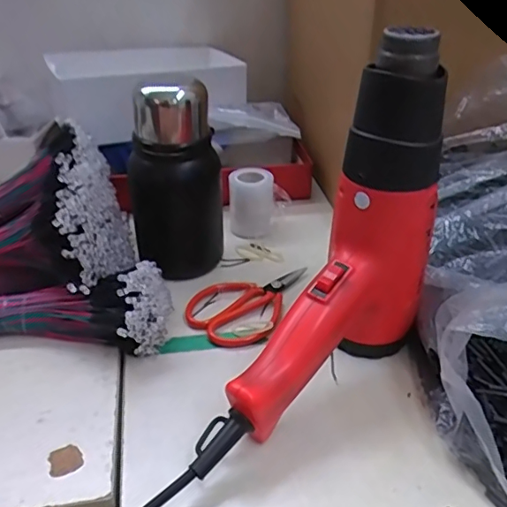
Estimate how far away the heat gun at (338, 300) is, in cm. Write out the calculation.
Endpoints: (404, 28), (201, 478)
Actual size ≈ 30.4 cm
Apparent size = sqrt((404 - 201)^2 + (478 - 28)^2) = 494 px
Focal length ≈ 530 px
Distance from the camera = focal length * actual size / apparent size = 530 * 30.4 / 494 = 32.6 cm
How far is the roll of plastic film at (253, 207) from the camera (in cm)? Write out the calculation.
Endpoints: (248, 167), (251, 239)
Actual size ≈ 8.0 cm
Apparent size = sqrt((251 - 248)^2 + (239 - 167)^2) = 72 px
Distance from the camera = focal length * actual size / apparent size = 530 * 8.0 / 72 = 58.9 cm
